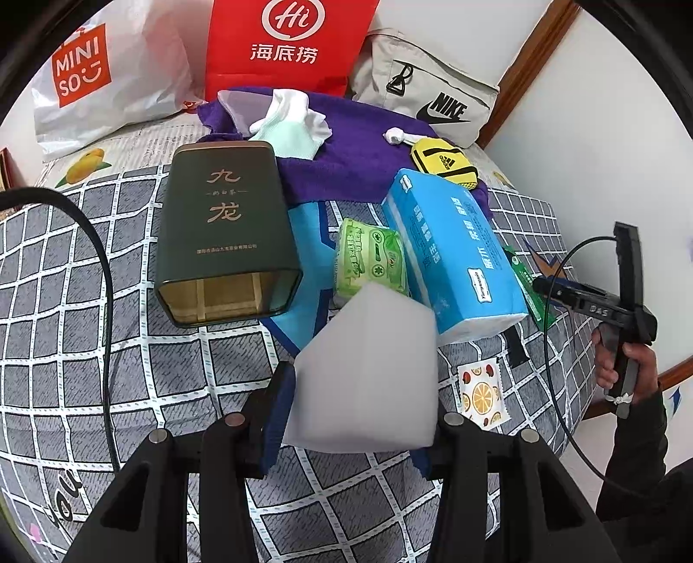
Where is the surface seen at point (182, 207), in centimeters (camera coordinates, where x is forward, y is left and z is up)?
(12.3, 8.9, 5.2)

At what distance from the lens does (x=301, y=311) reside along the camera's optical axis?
0.19 metres

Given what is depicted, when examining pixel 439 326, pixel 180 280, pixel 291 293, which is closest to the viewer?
pixel 180 280

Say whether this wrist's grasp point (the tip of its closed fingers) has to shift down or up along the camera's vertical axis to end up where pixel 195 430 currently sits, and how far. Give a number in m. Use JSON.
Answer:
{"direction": "down", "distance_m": 0.038}

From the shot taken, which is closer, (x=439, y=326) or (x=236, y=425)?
(x=236, y=425)

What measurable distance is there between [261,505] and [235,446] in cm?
9.2

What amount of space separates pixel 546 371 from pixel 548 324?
70mm

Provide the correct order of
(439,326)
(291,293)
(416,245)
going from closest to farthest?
(291,293), (439,326), (416,245)

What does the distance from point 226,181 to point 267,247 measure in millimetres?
57

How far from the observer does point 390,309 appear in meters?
0.09

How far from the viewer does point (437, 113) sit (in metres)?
0.37

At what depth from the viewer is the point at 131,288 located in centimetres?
14.4

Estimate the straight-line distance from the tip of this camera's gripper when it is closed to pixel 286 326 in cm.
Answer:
6.3

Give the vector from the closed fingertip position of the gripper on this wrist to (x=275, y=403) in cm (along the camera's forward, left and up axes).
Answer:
(-4.8, 2.2, 0.0)

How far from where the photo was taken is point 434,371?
3.18 inches

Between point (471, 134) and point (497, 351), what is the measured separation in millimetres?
479

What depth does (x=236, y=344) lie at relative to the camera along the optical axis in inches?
6.30

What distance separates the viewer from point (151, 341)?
135 mm

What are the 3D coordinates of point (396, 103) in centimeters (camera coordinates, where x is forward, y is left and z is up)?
(34.5, -9.1, 32.7)

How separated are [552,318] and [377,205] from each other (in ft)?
0.89

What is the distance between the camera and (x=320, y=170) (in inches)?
8.32

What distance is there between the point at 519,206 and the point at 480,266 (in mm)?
329

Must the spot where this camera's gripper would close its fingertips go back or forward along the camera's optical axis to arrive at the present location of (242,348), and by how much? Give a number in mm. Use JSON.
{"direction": "forward", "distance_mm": 29}

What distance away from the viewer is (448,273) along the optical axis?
6.84 inches

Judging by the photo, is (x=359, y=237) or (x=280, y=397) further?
(x=359, y=237)

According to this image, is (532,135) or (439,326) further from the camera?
(532,135)

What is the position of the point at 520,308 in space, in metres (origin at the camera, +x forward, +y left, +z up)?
(0.182, -0.146, -0.006)
